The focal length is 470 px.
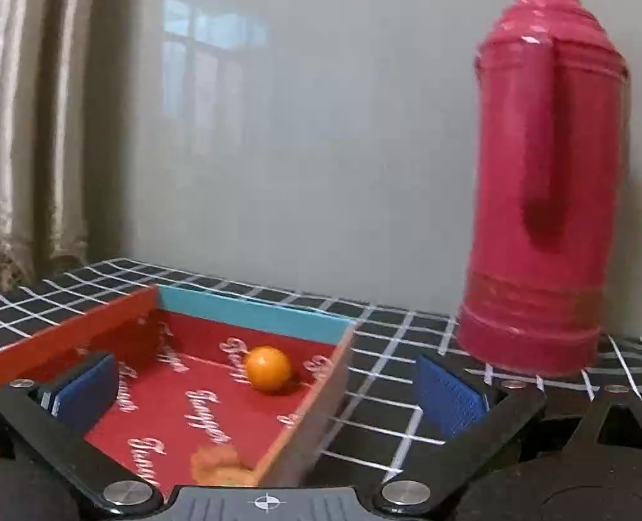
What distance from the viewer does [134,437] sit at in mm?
251

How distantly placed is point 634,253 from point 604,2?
0.939 ft

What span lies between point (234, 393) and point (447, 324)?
0.26m

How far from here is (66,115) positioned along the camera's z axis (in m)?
0.60

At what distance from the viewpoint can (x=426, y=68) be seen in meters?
0.51

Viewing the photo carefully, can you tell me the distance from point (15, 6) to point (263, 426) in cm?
69.0

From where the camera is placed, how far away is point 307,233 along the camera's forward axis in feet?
1.95

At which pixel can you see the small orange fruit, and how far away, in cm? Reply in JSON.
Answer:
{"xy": [268, 367], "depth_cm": 31.9}

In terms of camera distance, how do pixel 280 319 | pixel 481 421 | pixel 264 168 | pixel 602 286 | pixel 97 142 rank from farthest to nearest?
pixel 97 142 > pixel 264 168 > pixel 602 286 > pixel 280 319 > pixel 481 421

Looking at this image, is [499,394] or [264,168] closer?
[499,394]

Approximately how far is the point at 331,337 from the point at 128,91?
0.56 metres

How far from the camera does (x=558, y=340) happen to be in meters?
0.36

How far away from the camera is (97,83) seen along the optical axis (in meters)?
0.69

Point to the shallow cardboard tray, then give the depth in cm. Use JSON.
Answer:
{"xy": [255, 314], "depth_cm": 34.5}

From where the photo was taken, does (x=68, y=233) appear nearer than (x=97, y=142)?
Yes

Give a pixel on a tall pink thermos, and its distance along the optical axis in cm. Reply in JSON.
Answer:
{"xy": [547, 184], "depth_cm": 32.0}

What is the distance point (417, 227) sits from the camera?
0.54 metres

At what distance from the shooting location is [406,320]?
1.638 feet

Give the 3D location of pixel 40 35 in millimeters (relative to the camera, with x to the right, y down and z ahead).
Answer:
(-408, -334, 556)

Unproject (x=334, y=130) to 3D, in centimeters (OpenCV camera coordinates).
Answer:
(1.8, -15.7, 56.3)
